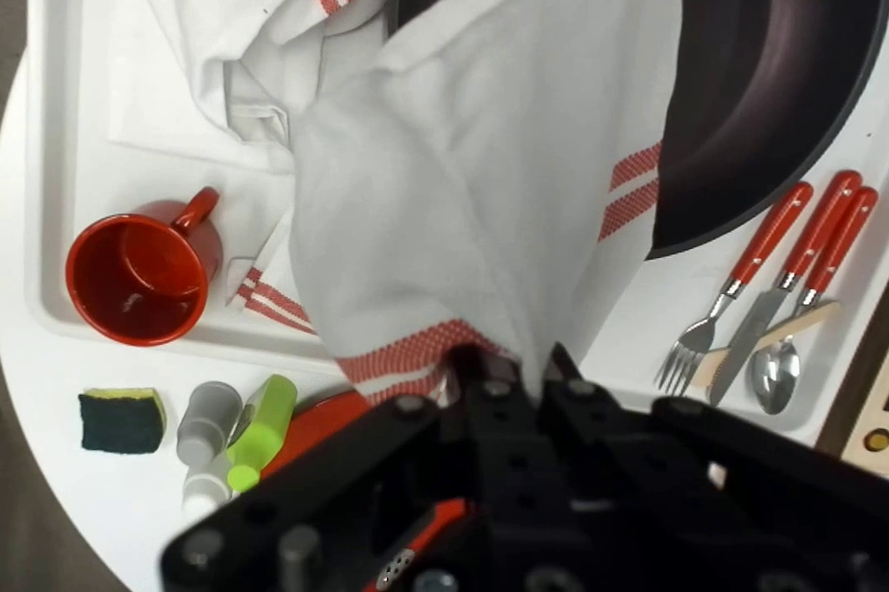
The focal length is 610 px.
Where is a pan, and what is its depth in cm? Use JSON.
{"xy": [744, 132], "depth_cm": 42.3}
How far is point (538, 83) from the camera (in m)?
0.154
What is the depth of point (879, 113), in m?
0.446
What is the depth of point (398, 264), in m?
0.151
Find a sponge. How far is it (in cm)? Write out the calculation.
Position in the image: (122, 422)
Endpoints: (81, 422), (165, 421)
Apparent size = sqrt((165 - 81)^2 + (422 - 421)^2) = 84 px
Actual size: about 7.0 cm
Distance = focal length * actual size / apparent size = 610 * 7.0 / 84 = 50.8 cm
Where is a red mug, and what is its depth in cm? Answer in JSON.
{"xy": [139, 275], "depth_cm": 48.1}
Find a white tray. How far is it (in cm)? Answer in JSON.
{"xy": [53, 200], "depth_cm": 45.1}
